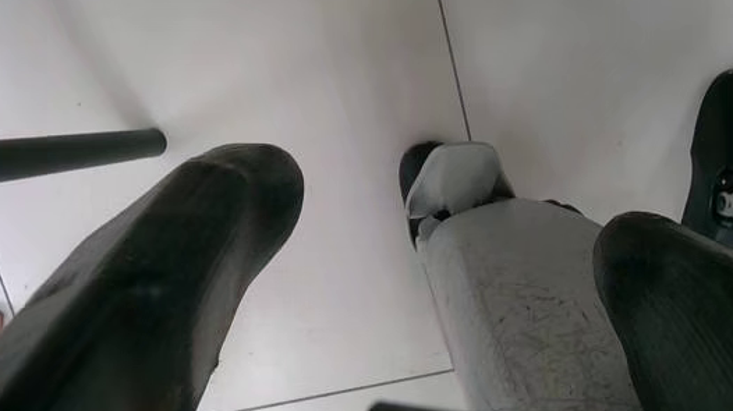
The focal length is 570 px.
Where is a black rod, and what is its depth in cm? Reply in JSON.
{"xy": [56, 156], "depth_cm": 44.0}
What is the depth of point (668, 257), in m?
0.084
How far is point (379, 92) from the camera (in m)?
0.579
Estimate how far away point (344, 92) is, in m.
0.581
